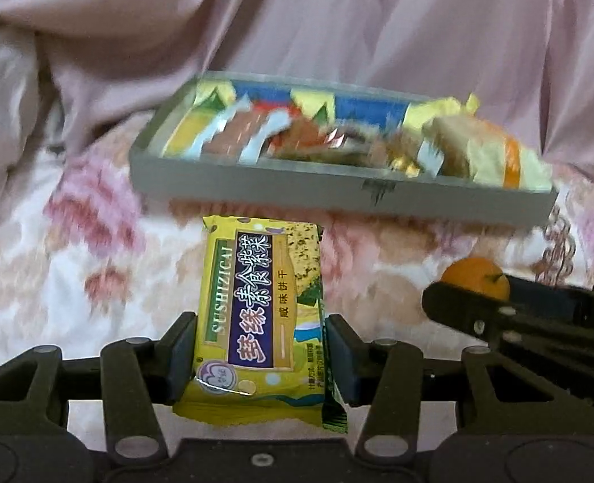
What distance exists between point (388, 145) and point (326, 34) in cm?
30.3

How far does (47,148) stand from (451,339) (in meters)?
0.446

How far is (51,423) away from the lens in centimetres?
5.9

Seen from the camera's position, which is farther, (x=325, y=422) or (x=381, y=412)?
(x=325, y=422)

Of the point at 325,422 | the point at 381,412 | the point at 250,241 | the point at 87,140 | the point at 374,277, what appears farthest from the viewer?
the point at 87,140

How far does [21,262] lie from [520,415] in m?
0.370

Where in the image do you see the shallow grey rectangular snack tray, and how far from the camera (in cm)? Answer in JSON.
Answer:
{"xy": [343, 200], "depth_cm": 30.5}

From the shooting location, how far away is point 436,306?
18.4cm

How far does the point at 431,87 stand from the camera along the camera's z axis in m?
0.611

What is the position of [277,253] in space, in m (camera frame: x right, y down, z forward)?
(-0.008, 0.005, 0.172)

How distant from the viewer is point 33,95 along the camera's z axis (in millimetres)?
356

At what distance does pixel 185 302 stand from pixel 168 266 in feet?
0.140

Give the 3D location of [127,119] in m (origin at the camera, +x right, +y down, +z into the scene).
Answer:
(-0.188, -0.136, 0.435)

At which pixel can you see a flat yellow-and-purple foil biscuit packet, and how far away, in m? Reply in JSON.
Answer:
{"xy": [258, 325], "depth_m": 0.145}

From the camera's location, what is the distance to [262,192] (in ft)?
0.984

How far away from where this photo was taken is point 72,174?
1.111ft

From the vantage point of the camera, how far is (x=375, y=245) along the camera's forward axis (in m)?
0.355

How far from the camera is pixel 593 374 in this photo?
3.92 inches

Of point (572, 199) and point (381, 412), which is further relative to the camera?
point (572, 199)
